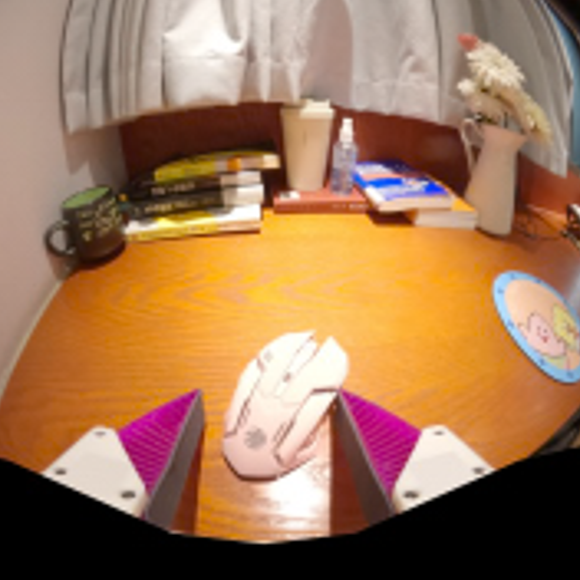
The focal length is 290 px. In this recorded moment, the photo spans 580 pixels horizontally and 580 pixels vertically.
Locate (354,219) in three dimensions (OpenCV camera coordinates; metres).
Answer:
(0.108, -0.116, 0.461)

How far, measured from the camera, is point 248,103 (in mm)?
482

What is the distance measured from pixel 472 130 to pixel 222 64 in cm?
50.1

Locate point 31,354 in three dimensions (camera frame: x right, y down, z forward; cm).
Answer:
(-28.9, 7.7, 21.8)

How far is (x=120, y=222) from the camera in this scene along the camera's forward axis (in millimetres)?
357

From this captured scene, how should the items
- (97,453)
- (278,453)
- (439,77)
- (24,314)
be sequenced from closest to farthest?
(97,453) < (278,453) < (24,314) < (439,77)

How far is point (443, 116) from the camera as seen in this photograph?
0.424 m

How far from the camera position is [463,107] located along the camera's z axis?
414 millimetres

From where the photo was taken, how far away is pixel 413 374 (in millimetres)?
228

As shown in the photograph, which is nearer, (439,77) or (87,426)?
(87,426)

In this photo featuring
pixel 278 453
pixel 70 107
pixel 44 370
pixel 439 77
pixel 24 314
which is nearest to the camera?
pixel 278 453

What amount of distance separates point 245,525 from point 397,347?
19.7cm

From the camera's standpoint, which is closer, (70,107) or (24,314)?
(24,314)

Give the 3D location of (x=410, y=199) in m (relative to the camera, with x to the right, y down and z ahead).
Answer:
(0.196, -0.143, 0.419)

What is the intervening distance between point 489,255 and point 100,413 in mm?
553

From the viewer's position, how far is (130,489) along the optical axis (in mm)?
61

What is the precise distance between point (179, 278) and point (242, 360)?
5.87 inches

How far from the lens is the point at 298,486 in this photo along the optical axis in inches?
6.21

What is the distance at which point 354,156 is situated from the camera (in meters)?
0.436

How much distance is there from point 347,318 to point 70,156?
1.511 ft

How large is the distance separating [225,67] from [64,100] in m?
0.253

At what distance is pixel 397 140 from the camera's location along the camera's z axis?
551 mm
